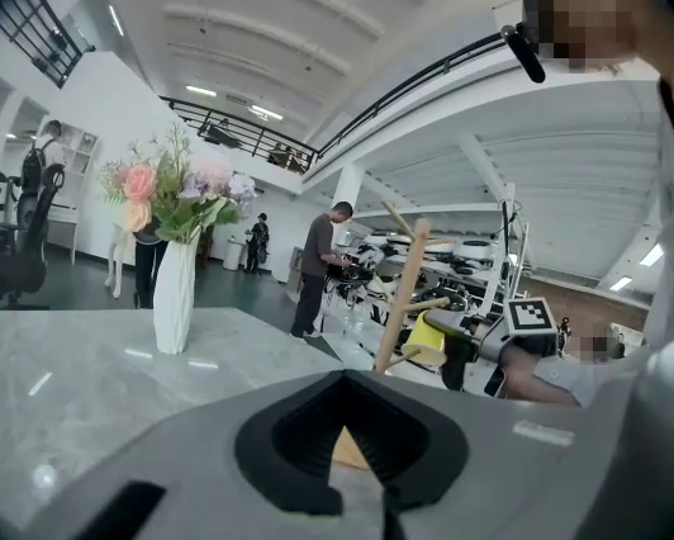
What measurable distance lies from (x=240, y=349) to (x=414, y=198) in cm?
404.9

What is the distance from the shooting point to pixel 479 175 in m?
2.08

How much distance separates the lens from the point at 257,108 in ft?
17.75

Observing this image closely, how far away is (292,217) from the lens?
524.6 centimetres

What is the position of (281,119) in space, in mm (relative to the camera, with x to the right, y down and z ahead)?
(-2088, -5736, 6114)

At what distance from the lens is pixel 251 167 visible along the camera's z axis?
154.60 inches

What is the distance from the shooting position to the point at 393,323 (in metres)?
0.24

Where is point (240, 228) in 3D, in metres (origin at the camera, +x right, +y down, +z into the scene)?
(-2.536, -1.095, 4.669)

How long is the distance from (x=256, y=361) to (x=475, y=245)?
51.32 inches

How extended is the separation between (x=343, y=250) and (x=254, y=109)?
710.2 cm

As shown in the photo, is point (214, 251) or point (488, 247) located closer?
point (488, 247)

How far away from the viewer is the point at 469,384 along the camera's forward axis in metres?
0.19

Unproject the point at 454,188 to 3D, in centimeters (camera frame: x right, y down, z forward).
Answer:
(186.1, -131.9, 265.7)

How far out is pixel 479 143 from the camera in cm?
153.8

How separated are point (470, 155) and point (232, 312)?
7.879ft

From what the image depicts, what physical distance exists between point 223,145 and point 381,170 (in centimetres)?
390.7

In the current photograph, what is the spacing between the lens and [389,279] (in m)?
1.80

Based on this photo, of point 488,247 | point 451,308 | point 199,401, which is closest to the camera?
point 199,401

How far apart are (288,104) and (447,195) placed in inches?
245.19

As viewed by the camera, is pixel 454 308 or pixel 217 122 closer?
pixel 454 308

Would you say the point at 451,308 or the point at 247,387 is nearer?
the point at 247,387

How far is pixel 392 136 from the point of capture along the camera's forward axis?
1787 mm

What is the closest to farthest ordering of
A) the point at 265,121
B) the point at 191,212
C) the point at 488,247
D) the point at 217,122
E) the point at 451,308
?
the point at 191,212 → the point at 488,247 → the point at 451,308 → the point at 217,122 → the point at 265,121
